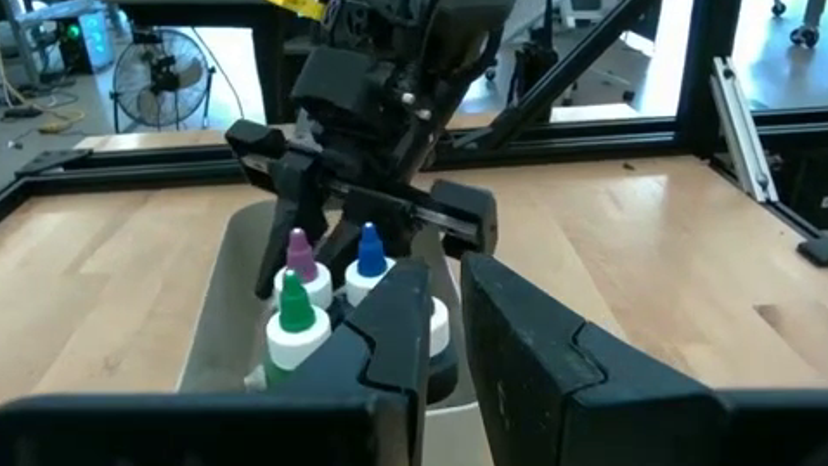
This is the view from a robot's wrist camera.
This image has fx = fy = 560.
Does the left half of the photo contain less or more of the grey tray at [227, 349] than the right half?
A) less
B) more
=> B
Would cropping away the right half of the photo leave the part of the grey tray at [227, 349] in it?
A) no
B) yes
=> B
